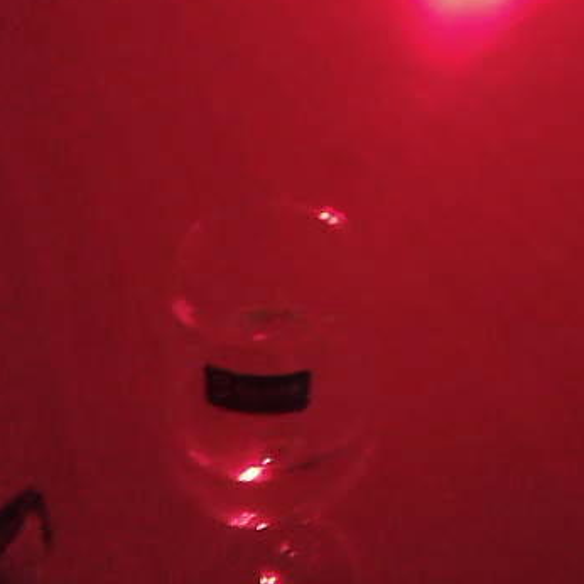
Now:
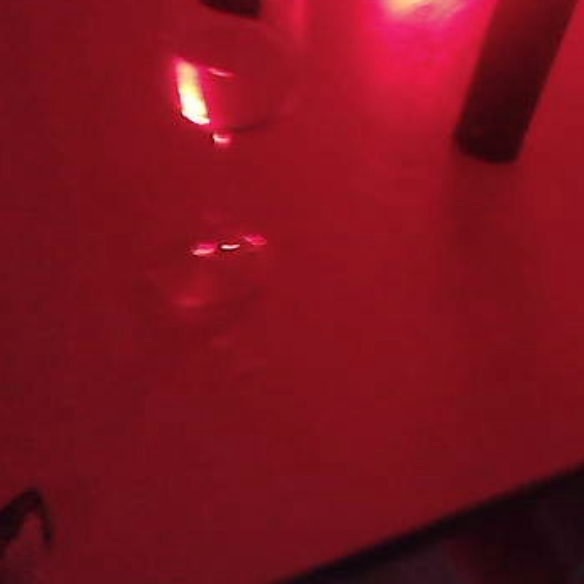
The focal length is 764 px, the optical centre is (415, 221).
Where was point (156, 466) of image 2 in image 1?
out of view
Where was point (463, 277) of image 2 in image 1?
out of view
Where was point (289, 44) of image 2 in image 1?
[351, 404]
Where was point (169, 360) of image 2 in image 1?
out of view
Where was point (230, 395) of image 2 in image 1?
out of view
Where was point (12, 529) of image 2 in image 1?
on the gripper
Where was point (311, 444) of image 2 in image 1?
out of view
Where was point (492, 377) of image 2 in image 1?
out of view
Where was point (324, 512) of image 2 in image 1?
out of view
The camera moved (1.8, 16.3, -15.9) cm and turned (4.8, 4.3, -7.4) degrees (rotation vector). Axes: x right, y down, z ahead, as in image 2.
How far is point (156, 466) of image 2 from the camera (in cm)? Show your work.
Same point in image 1: out of view, so can't triangulate
Depth ≈ 38.8 cm
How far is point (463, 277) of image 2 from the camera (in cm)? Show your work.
Same point in image 1: out of view, so can't triangulate
Depth ≈ 55.4 cm
